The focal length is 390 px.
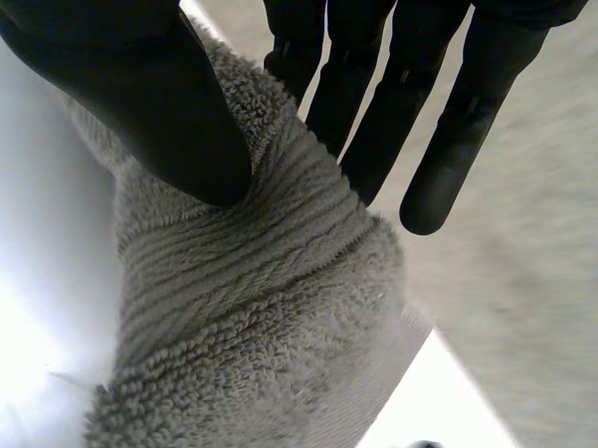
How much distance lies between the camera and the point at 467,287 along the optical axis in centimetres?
60.4

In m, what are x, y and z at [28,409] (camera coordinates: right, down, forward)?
(-0.160, 0.110, 0.232)

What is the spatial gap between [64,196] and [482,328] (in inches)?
22.82

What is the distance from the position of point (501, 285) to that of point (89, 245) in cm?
54.1

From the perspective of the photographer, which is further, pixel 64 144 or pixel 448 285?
pixel 448 285

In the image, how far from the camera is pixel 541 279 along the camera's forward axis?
54.5 centimetres

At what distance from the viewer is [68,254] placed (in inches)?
12.03

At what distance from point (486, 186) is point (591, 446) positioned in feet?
1.27

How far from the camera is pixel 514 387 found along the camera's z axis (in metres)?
0.58

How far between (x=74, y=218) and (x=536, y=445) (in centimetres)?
68.3

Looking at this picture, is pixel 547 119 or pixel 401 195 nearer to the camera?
pixel 547 119

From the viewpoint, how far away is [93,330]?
28.3cm

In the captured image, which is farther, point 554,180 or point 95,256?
point 554,180

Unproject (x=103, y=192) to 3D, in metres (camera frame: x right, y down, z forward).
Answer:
(-0.180, -0.029, 0.363)

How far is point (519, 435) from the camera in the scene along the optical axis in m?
0.59

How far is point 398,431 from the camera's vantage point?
42.9 cm

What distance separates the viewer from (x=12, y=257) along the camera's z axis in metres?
0.28

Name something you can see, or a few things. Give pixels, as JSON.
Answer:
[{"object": "towel", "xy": [246, 315]}]
